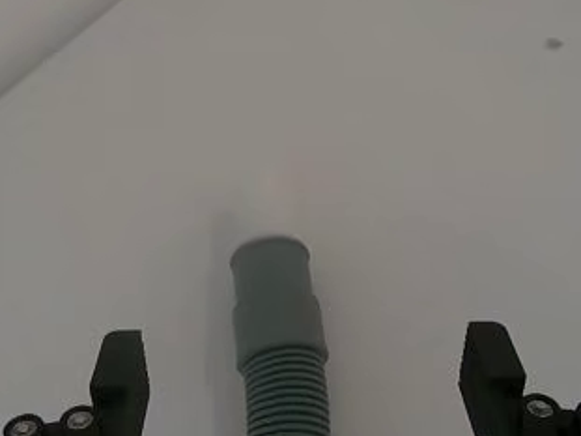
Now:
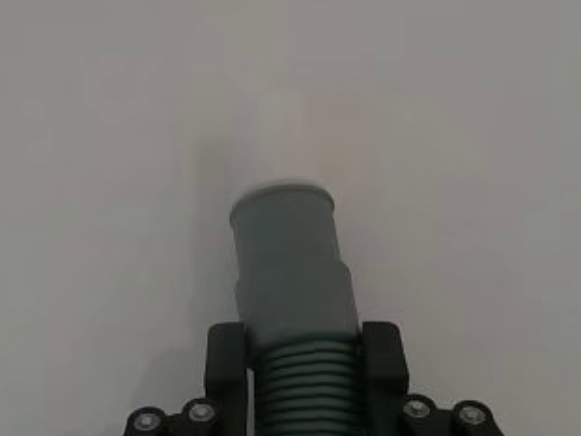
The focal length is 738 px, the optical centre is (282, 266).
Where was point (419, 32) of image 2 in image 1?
[388, 111]
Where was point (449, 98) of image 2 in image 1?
[415, 158]
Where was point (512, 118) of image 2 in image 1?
[466, 168]
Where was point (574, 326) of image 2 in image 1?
[525, 318]
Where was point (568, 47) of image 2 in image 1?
[505, 109]
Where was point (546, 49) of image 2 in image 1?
[488, 113]
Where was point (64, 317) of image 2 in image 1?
hidden
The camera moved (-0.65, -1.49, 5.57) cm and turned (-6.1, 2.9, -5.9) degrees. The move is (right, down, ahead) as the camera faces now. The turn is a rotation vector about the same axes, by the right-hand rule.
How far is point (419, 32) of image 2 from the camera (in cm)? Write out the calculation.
In image 1: (388, 111)
Lens distortion: small
With the camera's turn undone = (388, 111) rotated by (6.1, -2.9, 5.9) degrees = (372, 38)
Shift in x = 372 - 419 = -47 px
Pixels from centre = 372 - 282 = 90 px
Depth = (focal length · move right - pixels from centre · move ahead) / shift = (738 · (-0.65) - 90 · 5.57) / (-47) = (-479.7 - 501.3) / (-47) = -981 / (-47) = 20.9 cm
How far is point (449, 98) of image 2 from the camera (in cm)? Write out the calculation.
In image 1: (415, 158)
Lens distortion: small
With the camera's turn undone = (415, 158) rotated by (6.1, -2.9, 5.9) degrees = (394, 90)
Shift in x = 394 - 449 = -55 px
Pixels from centre = 394 - 282 = 112 px
Depth = (focal length · move right - pixels from centre · move ahead) / shift = (738 · (-0.65) - 112 · 5.57) / (-55) = (-479.7 - 623.84) / (-55) = -1103.54 / (-55) = 20.1 cm
